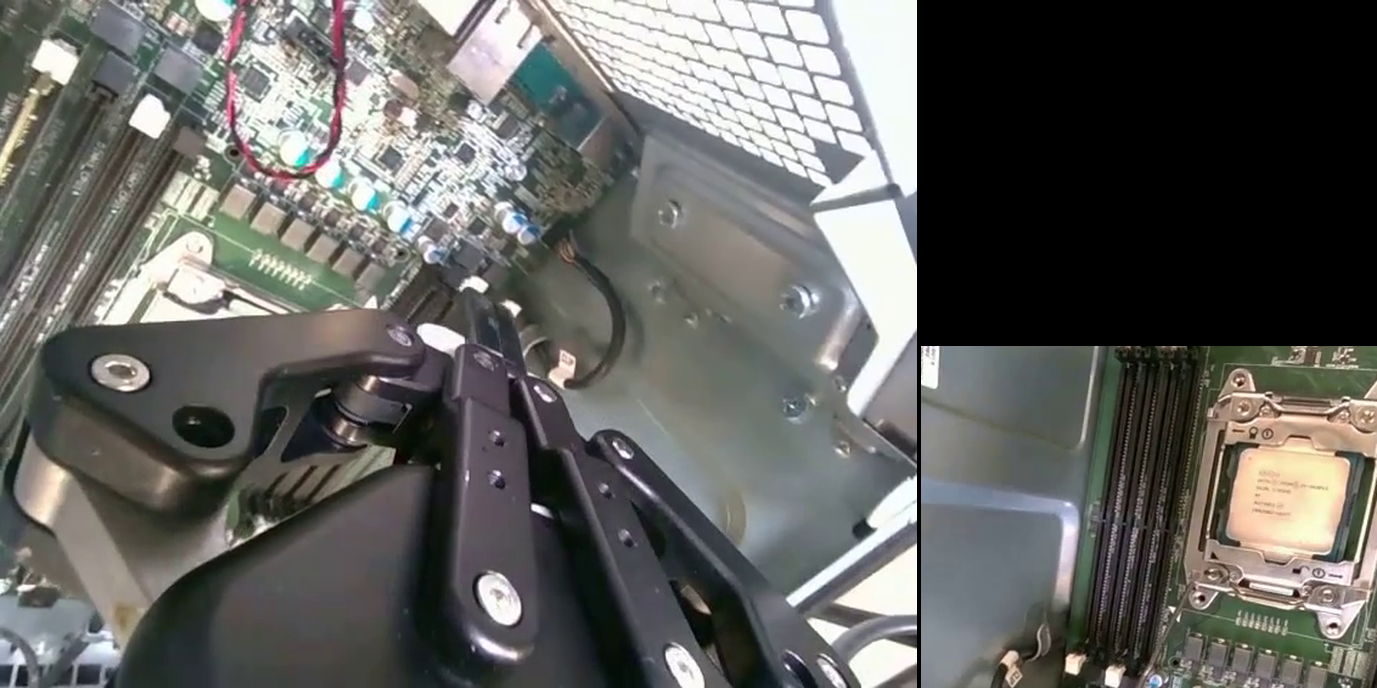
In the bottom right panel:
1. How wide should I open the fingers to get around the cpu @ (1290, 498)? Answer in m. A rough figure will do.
Just about 0.04 metres.
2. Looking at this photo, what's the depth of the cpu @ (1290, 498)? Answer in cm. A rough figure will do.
About 19 centimetres from the camera.
